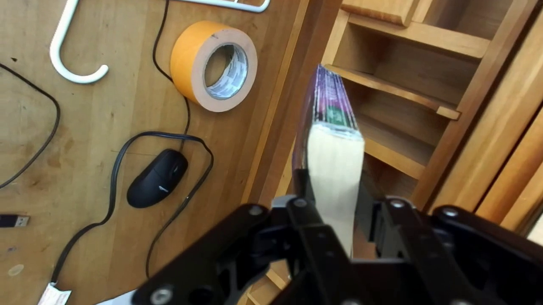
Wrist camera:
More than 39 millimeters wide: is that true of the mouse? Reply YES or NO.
YES

